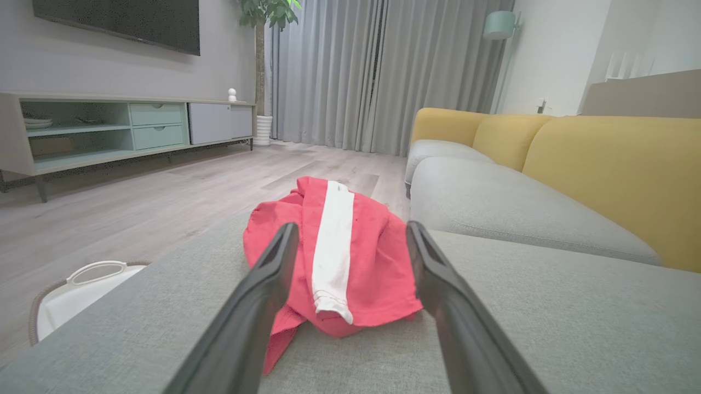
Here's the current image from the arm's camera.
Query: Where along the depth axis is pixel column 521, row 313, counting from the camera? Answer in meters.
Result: 0.28 m.
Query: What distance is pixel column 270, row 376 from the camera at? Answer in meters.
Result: 0.20 m.
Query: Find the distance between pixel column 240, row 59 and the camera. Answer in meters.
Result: 2.94 m.
